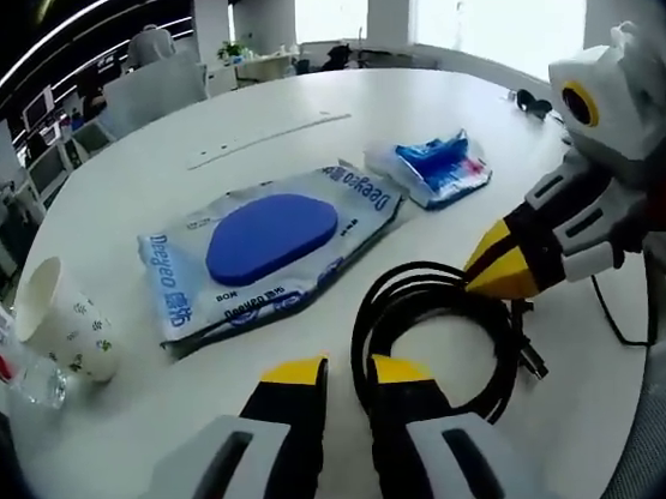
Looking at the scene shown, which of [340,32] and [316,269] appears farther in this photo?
[340,32]

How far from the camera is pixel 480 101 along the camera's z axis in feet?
1.992

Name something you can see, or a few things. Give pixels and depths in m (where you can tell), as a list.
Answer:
- thin black lead (607, 316)
- blue lid (267, 241): 0.185 m
- white round table (291, 100): 0.523 m
- clear plastic bottle (3, 364)
- patterned paper cup (63, 334)
- blue tissue packet (435, 166): 0.248 m

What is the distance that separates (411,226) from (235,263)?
145 millimetres

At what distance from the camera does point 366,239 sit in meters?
0.191

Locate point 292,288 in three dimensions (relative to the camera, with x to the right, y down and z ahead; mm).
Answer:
(-26, 25, 162)

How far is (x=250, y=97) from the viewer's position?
0.594 meters

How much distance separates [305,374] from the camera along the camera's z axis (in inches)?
3.51

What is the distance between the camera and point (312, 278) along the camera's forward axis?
0.546 ft

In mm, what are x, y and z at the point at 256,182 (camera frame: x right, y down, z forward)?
(-85, -74, 267)

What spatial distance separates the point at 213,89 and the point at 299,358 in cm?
303.4

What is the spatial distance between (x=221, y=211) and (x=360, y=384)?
180 mm

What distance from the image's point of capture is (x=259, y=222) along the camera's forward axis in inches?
7.83

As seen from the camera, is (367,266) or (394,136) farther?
(394,136)

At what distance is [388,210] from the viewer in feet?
0.663

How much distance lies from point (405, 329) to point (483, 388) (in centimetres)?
6.4

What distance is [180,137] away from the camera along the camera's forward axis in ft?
1.392

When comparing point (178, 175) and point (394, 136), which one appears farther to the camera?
point (394, 136)
